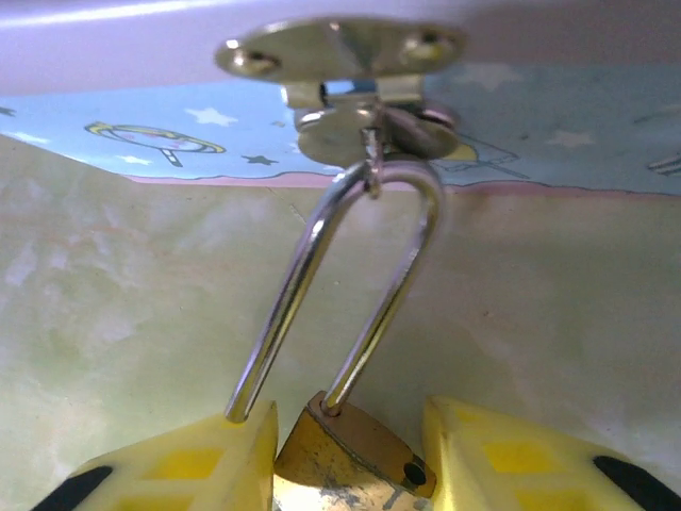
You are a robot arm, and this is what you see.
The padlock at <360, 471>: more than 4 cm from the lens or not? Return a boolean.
true

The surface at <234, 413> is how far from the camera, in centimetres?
7.8 cm

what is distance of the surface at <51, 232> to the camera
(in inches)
4.9 in

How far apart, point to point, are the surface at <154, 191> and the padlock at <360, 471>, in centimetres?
9.0 cm

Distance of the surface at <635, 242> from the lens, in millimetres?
87 mm

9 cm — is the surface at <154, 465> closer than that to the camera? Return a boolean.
true

